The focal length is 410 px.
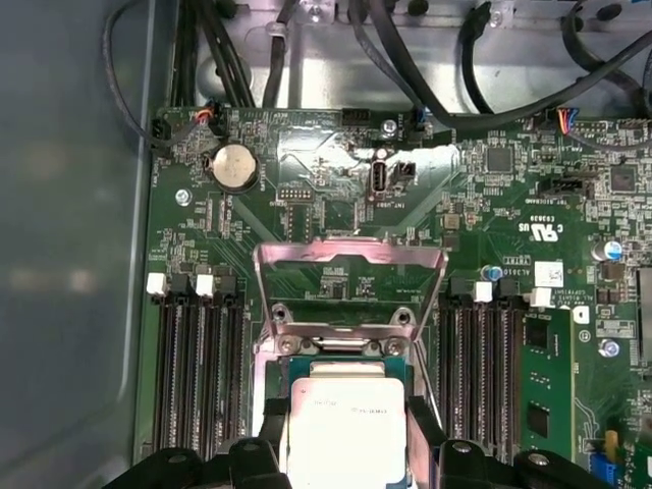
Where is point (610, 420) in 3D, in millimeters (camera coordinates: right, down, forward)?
(127, 76, 177)

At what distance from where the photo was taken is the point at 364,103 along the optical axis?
0.205 metres

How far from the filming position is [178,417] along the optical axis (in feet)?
0.579

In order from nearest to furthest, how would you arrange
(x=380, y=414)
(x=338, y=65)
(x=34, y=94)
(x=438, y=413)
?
(x=34, y=94) → (x=380, y=414) → (x=438, y=413) → (x=338, y=65)

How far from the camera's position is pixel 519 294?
174mm

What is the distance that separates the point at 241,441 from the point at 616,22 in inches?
10.45

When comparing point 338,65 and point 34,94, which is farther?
point 338,65

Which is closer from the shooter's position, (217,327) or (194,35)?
(217,327)

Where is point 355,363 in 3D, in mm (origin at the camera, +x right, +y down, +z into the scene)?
(12, 44, 154)

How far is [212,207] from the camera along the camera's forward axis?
0.613ft

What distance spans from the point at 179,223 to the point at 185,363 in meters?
0.063

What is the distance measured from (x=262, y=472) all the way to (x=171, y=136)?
0.504 feet

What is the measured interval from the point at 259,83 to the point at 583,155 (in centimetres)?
16.3

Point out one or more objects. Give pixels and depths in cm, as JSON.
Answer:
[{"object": "cpu cover", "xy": [351, 252], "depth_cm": 18.5}, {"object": "green motherboard", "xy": [307, 183], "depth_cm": 18.8}]

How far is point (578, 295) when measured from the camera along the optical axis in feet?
0.599

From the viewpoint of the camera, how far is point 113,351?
6.49 inches

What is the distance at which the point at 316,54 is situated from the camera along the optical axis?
0.684 feet

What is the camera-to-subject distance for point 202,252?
0.185m
